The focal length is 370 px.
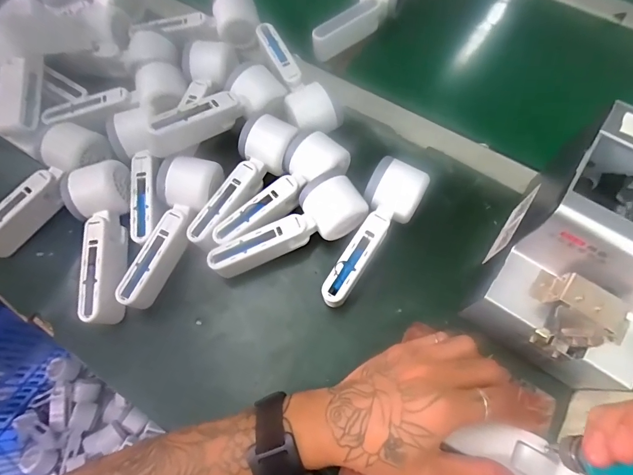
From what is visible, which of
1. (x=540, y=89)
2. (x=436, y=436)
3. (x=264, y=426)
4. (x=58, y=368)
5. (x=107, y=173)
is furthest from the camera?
(x=58, y=368)

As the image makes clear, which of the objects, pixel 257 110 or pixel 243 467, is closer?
pixel 243 467

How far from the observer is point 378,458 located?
0.848ft

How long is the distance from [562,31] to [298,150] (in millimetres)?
479

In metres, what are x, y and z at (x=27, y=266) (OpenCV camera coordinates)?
(-0.305, 0.030, 0.400)

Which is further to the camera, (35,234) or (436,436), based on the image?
(35,234)

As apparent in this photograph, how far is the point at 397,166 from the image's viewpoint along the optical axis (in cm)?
37.9

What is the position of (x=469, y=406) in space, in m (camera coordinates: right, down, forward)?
(0.105, 0.116, 0.255)

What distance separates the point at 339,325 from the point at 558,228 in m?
0.212

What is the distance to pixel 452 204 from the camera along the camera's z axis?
0.411m

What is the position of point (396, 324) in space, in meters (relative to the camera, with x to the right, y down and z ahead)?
(0.081, 0.088, 0.378)

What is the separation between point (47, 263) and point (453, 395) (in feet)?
1.350

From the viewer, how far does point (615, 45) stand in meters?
0.538

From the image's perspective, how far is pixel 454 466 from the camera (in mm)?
264

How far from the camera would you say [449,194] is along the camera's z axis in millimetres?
413

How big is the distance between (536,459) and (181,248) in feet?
1.180

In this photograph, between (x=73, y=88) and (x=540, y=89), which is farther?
(x=540, y=89)

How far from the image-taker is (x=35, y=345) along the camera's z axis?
0.795 metres

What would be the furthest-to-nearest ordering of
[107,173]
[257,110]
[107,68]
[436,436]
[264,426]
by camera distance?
[107,68]
[257,110]
[107,173]
[264,426]
[436,436]

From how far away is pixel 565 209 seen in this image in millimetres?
259

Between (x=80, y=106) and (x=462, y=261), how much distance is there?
461 millimetres

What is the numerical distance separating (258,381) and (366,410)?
13.2cm

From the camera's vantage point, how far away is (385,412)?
263 millimetres
